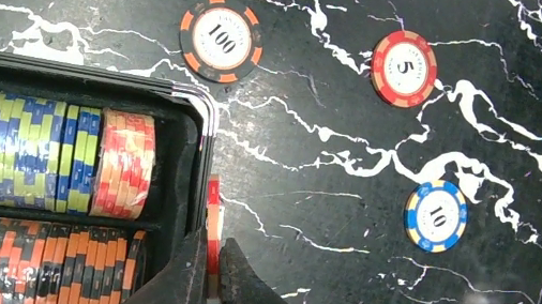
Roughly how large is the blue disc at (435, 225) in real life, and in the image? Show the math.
Real size ≈ 3.9 cm
Edge pixels: (435, 181), (435, 252)
Size in pixels = 252 - 181 = 71 px
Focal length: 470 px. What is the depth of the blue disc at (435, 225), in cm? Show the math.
Depth = focal length · real size / size in pixels = 470 · 3.9 / 71 = 25.8 cm
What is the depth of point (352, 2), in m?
0.235
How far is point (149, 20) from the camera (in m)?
0.206
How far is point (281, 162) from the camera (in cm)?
22.8
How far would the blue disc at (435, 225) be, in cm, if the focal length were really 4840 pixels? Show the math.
Depth = focal length · real size / size in pixels = 4840 · 3.9 / 71 = 265.9 cm
